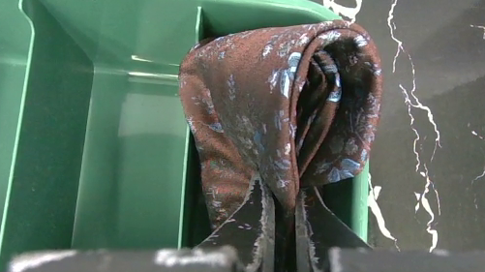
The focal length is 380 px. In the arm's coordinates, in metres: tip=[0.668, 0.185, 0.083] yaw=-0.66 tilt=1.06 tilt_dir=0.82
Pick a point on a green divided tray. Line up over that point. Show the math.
Green divided tray: pixel (88, 166)
Going straight down, the gripper lands at: (286, 183)
Gap right in the image: about -0.095 m
Gap up in the image: about 0.011 m
Image right, in the arm's axes = (cos(yaw), sin(yaw)) = (cos(-0.66), sin(-0.66)) = (0.790, -0.613)
Image up, in the arm's axes = (-sin(yaw), cos(yaw)) = (0.613, 0.790)
Move = gap right * image right + gap up * image up = -0.095 * (0.790, -0.613) + 0.011 * (0.613, 0.790) = (-0.068, 0.067) m
Target = tip + move = (0.668, 0.185) + (-0.068, 0.067) = (0.600, 0.252) m
Distance to move = sqrt((-0.068)^2 + 0.067^2) = 0.095 m
Lined up before the move (within 0.02 m)? 0.095 >= 0.02, so no
